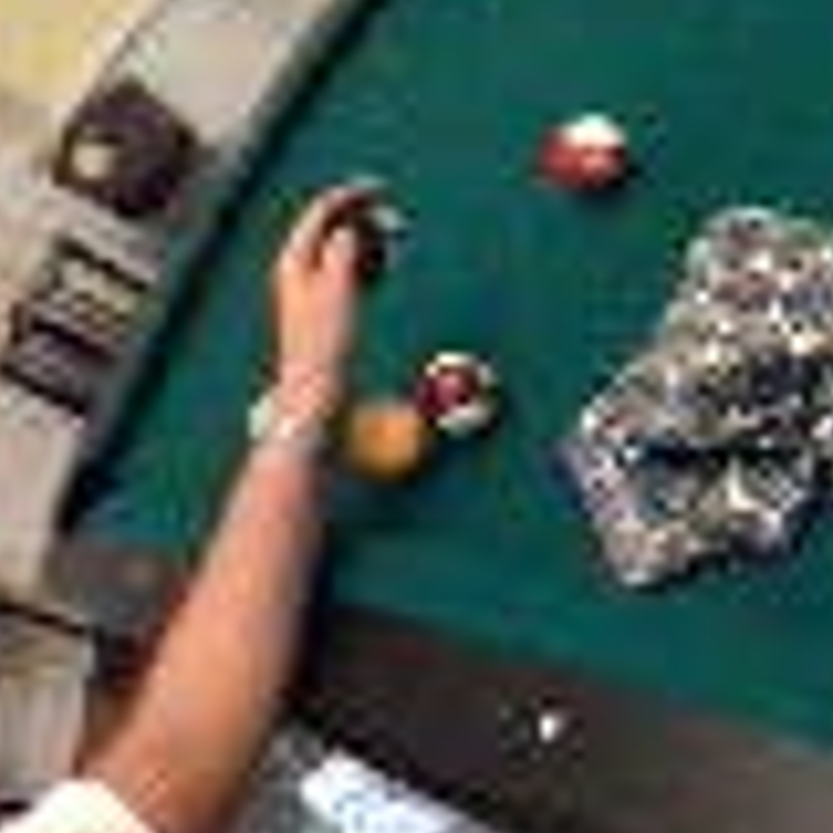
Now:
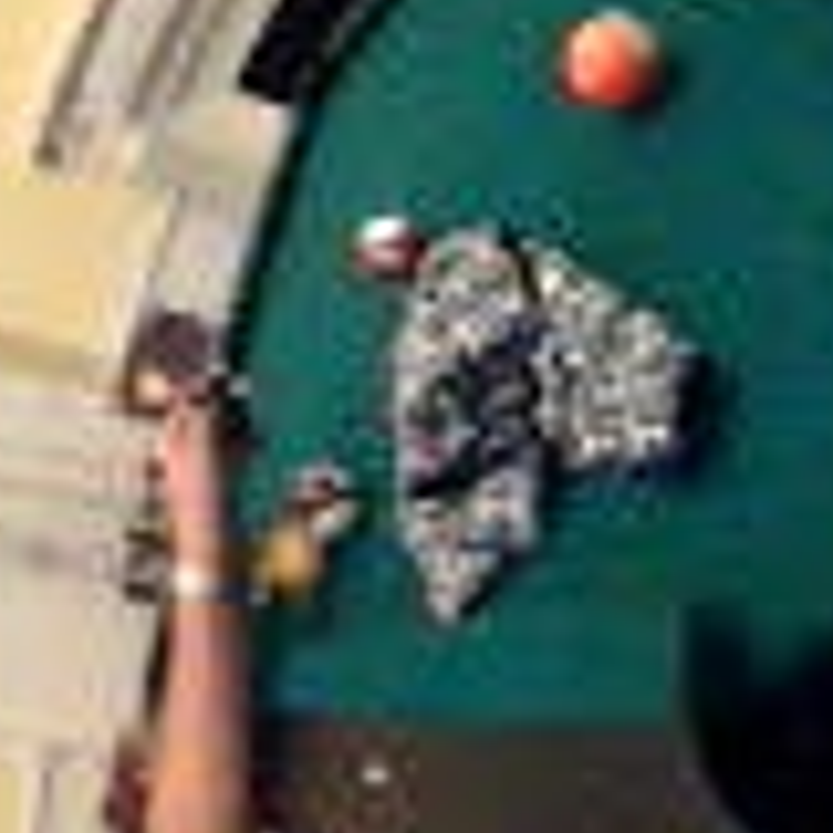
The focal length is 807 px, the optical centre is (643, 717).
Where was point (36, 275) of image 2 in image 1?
[18, 13]
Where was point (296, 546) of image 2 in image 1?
[403, 429]
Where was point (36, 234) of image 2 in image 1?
out of view
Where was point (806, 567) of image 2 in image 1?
out of view
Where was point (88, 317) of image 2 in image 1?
[50, 69]
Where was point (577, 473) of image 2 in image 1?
out of view
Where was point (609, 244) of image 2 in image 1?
out of view
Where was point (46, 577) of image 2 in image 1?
out of view
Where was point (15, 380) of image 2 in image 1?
out of view
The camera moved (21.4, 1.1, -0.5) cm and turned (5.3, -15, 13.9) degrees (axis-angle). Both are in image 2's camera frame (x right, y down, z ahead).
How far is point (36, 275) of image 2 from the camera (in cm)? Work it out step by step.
Same point in image 1: (18, 13)
Lens distortion: too large to triangulate
Estimated depth ≈ 216.6 cm
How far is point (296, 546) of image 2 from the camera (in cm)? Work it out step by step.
Same point in image 1: (403, 429)
Lens distortion: too large to triangulate
Estimated depth ≈ 60.2 cm
